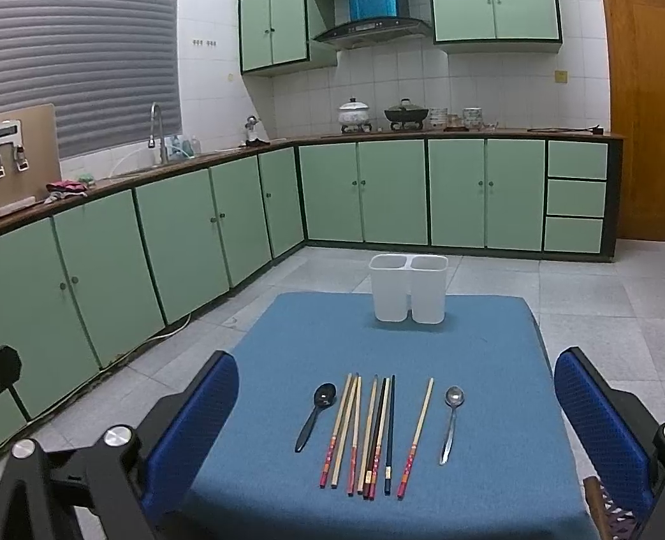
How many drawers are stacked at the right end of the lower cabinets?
There are three drawers.
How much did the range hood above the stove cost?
I can't tell its price from a photo.
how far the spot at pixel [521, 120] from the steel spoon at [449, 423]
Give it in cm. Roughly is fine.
255 centimetres
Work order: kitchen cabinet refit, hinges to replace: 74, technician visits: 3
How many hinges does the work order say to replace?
74 hinges
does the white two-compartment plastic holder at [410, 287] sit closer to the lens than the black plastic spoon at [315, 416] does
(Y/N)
N
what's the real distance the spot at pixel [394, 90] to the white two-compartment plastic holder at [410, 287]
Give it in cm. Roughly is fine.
245 centimetres
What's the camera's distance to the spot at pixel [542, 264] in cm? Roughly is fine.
214 centimetres
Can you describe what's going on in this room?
This is a kitchen with green cabinets running along two walls and a table covered in blue cloth in the foreground. Chopsticks and spoons are laid out on the cloth, with a white container behind them. Two dark gripper parts with blue pads reach in from the sides.
